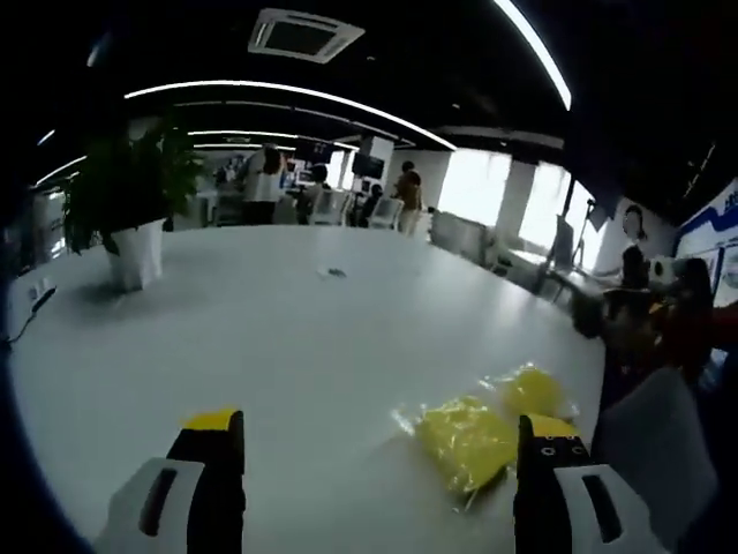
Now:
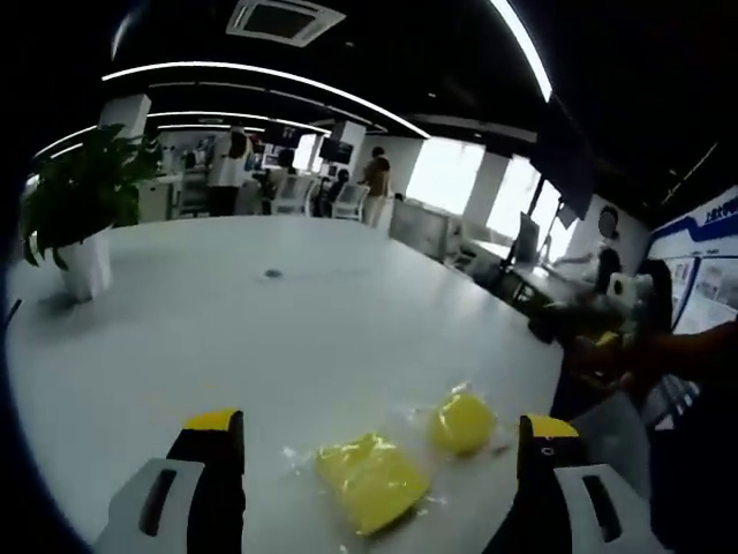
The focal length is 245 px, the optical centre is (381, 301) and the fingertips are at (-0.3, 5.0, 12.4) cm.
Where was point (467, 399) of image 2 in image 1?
[539, 374]
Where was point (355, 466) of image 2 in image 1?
[457, 426]
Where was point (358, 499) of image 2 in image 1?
[466, 454]
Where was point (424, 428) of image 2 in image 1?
[504, 399]
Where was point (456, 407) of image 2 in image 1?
[530, 380]
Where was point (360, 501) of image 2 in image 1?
[468, 457]
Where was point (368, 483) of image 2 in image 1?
[471, 440]
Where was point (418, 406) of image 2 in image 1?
[493, 380]
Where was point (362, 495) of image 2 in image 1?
[469, 451]
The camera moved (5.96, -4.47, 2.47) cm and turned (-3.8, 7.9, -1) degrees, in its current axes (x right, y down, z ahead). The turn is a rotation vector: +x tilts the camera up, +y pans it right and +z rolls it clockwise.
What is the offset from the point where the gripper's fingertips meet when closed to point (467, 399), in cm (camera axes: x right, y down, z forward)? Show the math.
In image 1: (539, 374)
Lens distortion: noticeable, but triangulation still works here
Without the rotation = (539, 374) rotated by (3.8, -7.9, 1) degrees = (492, 354)
Disparity in y = 354 - 399 = -45 px
Pixels from centre = 354 - 301 = 53 px
Depth = (focal length * move down - pixels from centre * move ahead) / disparity = (245 * (-4.47) - 53 * 2.47) / (-45) = (-1095.15 - 130.91) / (-45) = -1226.06 / (-45) = 27.2 cm
Right of the camera ≈ 10.6 cm
Down from the camera ≈ 12.1 cm
From the fingertips = (right, down, depth) - fingertips = (10.6, 12.1, 27.2) - (-0.3, 5.0, 12.4) = (10.9, 7.1, 14.8) cm
Would closing now pinch that exact spot? no
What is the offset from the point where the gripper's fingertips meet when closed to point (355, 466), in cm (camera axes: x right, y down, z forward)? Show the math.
In image 1: (457, 426)
Lens distortion: too large to triangulate
Estimated depth ≈ 17.2 cm
Right of the camera ≈ -2.2 cm
Down from the camera ≈ 13.9 cm
From the fingertips = (right, down, depth) - fingertips = (-2.2, 13.9, 17.2) - (-0.3, 5.0, 12.4) = (-1.9, 8.9, 4.8) cm
Would closing now pinch that exact spot? no
